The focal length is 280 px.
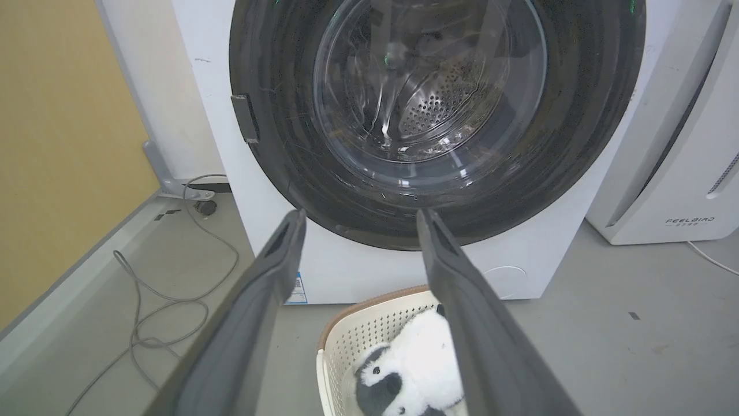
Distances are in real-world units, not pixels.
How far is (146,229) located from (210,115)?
0.812 meters

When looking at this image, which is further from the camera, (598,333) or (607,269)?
(607,269)

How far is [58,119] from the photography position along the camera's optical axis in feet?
2.147

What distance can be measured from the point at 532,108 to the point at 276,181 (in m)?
0.378

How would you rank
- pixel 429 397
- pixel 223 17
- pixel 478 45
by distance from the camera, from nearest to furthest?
pixel 223 17 < pixel 478 45 < pixel 429 397

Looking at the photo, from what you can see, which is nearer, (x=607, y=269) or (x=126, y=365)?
(x=126, y=365)

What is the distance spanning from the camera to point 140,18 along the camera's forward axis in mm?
755

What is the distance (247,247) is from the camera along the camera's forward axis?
85.1 cm

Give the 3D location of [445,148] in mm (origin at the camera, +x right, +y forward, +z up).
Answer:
(128, 459, 87)

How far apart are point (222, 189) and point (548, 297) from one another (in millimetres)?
1111

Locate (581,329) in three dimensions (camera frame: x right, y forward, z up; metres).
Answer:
(0.469, 0.596, -0.278)

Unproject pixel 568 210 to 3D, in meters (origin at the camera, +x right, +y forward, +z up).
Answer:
(0.350, 0.478, -0.014)

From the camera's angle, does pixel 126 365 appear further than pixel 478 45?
Yes

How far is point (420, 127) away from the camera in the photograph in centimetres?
44.5

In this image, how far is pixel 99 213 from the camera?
780 millimetres

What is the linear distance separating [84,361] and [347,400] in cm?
59.5

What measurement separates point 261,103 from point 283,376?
19.87 inches

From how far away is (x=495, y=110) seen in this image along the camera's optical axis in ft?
1.389

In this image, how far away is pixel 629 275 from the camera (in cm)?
69.8

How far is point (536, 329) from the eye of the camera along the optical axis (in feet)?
1.971

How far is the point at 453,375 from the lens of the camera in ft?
1.422

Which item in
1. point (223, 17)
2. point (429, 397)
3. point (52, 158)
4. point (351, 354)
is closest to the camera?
point (223, 17)

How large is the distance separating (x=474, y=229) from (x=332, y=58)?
32.8 cm
